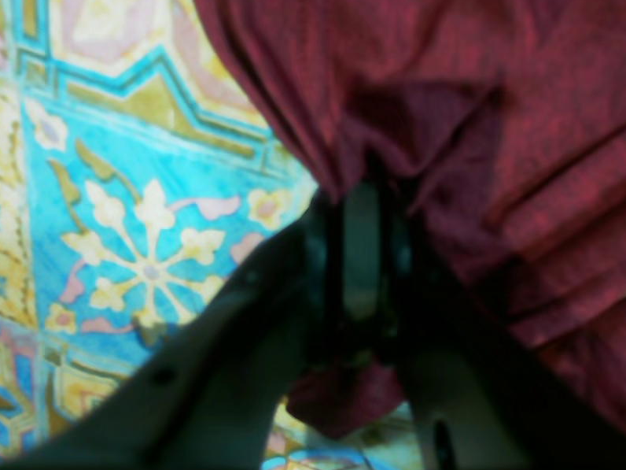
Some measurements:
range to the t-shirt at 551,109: 9.1 cm
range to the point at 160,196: 13.6 cm
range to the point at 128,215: 14.2 cm
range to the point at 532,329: 10.7 cm
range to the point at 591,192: 9.5 cm
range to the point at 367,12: 9.6 cm
